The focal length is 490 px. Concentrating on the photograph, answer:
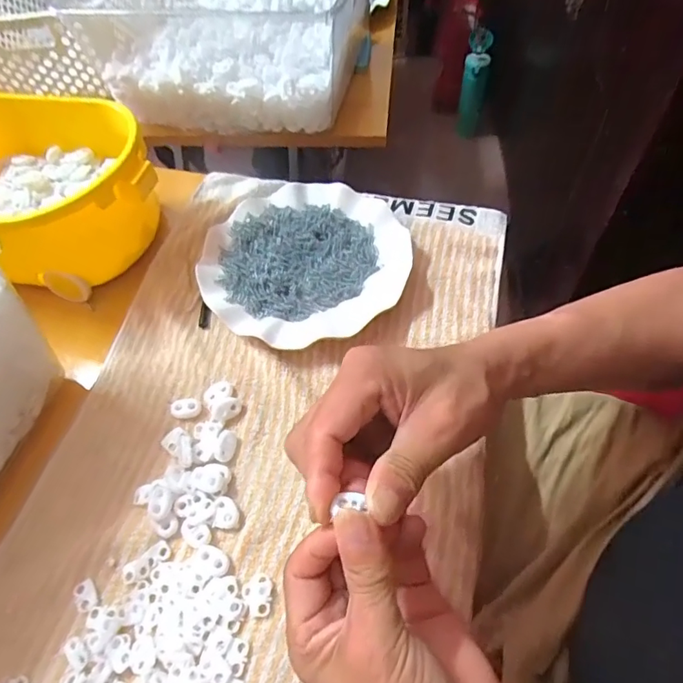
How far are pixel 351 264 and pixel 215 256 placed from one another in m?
0.123

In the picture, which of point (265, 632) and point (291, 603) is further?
point (265, 632)

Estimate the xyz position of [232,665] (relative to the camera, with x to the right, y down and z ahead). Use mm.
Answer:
(-63, 185, 281)

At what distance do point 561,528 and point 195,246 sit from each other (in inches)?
16.05

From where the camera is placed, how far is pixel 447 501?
33.0cm

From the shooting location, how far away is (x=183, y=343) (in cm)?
40.9

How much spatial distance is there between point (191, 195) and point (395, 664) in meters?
0.471

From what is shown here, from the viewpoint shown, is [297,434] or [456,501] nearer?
[297,434]

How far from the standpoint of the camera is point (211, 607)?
11.64 inches

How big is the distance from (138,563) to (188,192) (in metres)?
0.375

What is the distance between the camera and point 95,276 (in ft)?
1.430

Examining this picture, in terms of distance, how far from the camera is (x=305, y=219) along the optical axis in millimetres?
465

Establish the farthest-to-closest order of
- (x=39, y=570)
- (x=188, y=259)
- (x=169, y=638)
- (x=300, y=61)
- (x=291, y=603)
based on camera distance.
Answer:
(x=300, y=61) > (x=188, y=259) > (x=39, y=570) > (x=169, y=638) > (x=291, y=603)

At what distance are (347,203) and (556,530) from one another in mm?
338

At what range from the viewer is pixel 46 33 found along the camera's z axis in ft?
1.857

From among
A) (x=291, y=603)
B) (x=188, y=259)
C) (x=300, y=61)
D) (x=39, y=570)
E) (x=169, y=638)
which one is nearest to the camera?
(x=291, y=603)

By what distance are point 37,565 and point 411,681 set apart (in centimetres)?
26.2

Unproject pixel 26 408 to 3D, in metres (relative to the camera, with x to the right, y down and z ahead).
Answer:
(-0.230, 0.049, 0.360)

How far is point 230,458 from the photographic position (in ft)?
1.144

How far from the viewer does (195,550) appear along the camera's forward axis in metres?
0.316

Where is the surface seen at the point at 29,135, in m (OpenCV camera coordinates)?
(-0.325, -0.215, 0.513)

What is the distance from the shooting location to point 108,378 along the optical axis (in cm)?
39.7
